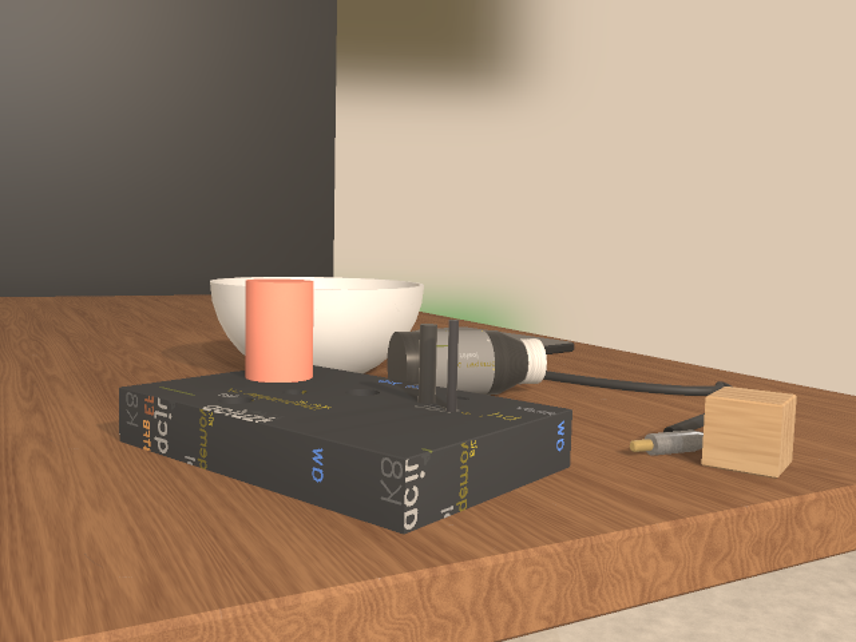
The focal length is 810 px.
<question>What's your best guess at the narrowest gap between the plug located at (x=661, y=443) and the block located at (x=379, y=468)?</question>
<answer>1.5 in</answer>
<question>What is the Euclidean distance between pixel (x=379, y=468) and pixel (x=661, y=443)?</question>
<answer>6.4 in</answer>
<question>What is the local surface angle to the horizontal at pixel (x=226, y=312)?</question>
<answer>72 degrees</answer>
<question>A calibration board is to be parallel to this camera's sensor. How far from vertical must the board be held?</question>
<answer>6 degrees</answer>
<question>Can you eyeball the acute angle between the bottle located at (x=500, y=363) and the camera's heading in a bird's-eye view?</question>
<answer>70 degrees</answer>
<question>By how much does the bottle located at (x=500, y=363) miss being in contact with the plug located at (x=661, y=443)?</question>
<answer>5.3 in</answer>
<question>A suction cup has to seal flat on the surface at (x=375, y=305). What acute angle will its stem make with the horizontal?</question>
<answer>9 degrees</answer>
